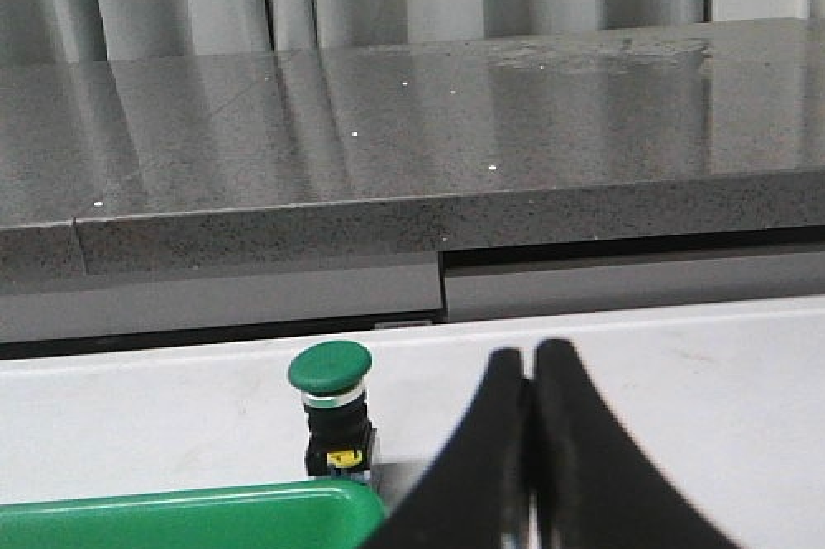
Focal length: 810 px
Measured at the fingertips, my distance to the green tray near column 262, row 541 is 31.1 centimetres.
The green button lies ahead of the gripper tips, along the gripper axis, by 22.7 centimetres.
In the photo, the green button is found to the left of the gripper.
